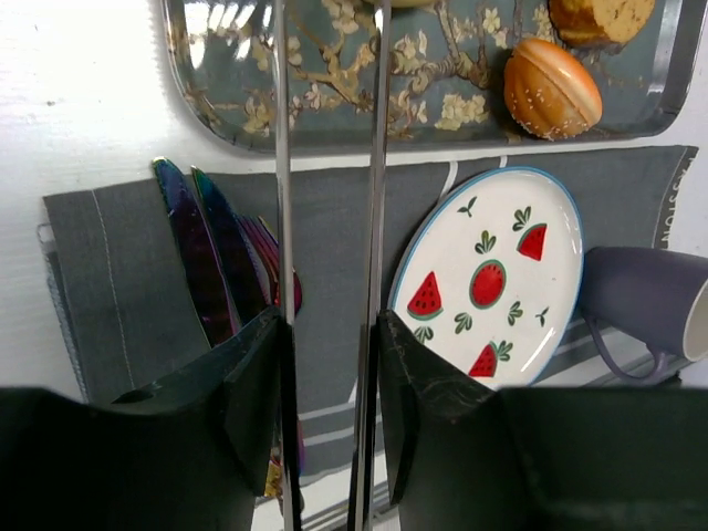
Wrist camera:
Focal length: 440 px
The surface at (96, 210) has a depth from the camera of 19.5 cm.
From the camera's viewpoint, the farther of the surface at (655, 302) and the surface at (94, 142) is the surface at (655, 302).
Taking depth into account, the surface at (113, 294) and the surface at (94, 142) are 7.1 cm apart.
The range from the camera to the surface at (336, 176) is 25.3 cm.
